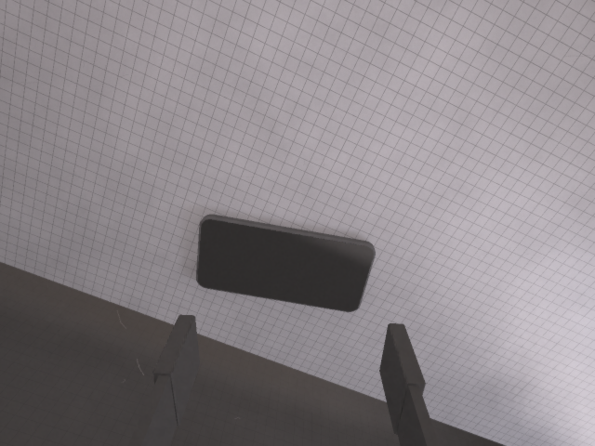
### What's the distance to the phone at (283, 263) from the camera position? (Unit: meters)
Estimated at 0.326 meters.

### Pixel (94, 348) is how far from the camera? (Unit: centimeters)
It's about 35.8 centimeters away.

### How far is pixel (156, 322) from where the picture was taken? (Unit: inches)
16.4 inches from the camera.

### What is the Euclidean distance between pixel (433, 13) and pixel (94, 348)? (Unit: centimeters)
40.5 centimeters

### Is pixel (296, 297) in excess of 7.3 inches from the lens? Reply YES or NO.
YES

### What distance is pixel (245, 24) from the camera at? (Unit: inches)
Close to 10.1 inches.

